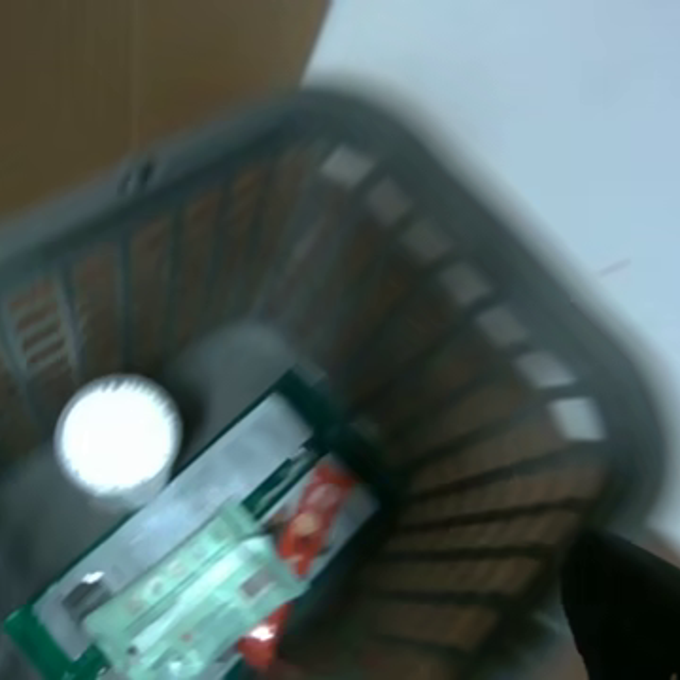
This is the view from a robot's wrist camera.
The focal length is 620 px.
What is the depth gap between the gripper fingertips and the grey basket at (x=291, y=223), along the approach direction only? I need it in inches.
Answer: 15 in
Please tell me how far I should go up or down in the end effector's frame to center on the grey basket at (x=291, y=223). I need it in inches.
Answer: down: 2 in
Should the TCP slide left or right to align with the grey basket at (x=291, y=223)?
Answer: right
